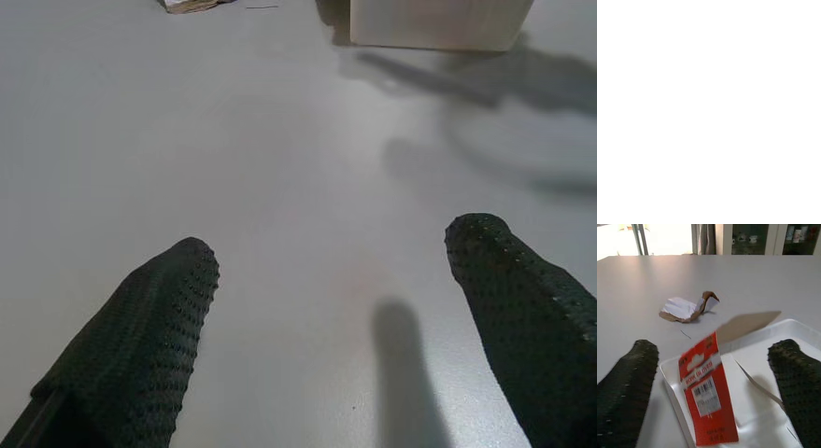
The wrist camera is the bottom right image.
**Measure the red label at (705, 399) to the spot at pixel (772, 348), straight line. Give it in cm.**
6.0

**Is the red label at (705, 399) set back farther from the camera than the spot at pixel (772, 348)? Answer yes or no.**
Yes.

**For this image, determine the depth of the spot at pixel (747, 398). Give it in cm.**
15.0

